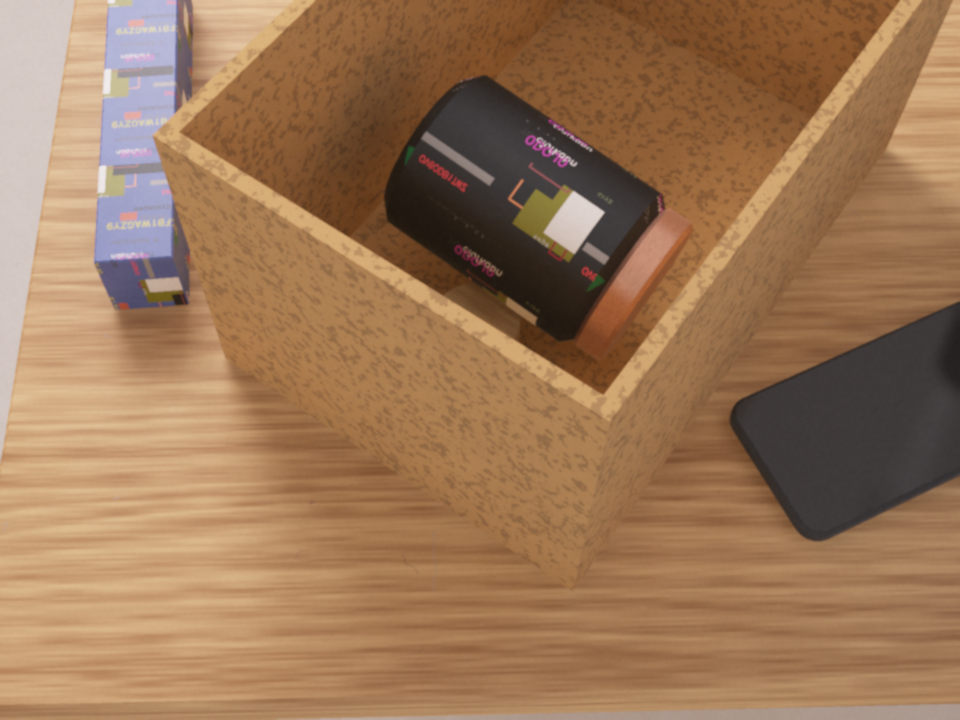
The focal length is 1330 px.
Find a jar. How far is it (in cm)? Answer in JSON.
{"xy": [533, 214], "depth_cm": 55.6}
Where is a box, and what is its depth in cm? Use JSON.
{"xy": [129, 157], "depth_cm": 64.1}
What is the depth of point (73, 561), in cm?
58.9
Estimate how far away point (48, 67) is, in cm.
150.8
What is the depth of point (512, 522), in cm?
56.5
